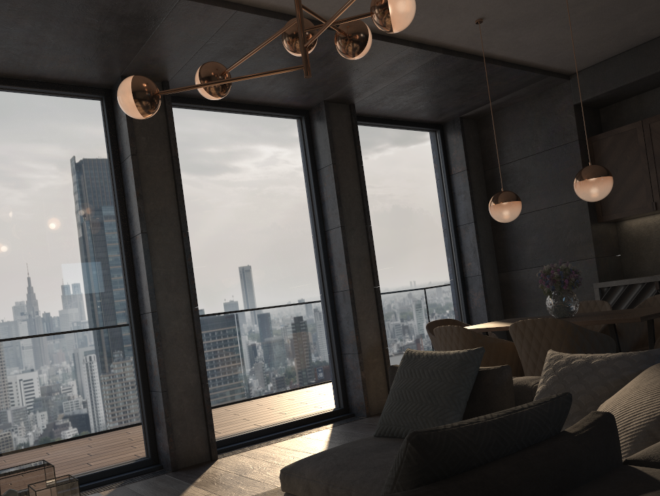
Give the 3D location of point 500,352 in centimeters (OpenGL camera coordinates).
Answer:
(109, -67, -381)

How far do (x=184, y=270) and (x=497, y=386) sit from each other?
2834 millimetres

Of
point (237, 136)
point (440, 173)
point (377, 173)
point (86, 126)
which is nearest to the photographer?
point (86, 126)

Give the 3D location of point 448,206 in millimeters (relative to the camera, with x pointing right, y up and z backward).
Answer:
(1375, 471, -7047)

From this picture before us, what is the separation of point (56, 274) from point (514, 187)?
4.80 meters

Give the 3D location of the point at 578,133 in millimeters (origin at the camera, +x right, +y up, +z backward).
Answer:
(2491, 1137, -6187)

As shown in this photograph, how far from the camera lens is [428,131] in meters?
7.06

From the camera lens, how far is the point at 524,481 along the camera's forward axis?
1189 millimetres

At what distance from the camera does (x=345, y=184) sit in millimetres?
5839

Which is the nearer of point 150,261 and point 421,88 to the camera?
point 150,261

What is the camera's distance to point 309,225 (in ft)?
19.2

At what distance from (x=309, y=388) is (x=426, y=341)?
1.63 metres

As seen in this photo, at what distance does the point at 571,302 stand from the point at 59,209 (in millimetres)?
3741

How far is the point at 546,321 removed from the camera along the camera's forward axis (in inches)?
133

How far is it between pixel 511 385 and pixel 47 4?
330cm

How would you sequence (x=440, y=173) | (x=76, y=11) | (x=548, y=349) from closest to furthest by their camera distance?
(x=548, y=349) < (x=76, y=11) < (x=440, y=173)

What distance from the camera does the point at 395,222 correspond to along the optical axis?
653 centimetres

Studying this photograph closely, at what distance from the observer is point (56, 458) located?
417 cm

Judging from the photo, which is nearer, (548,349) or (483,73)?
(548,349)

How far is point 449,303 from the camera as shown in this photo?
683cm

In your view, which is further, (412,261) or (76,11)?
(412,261)

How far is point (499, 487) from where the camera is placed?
3.77 ft

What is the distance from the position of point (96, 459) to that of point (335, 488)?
8.74 ft
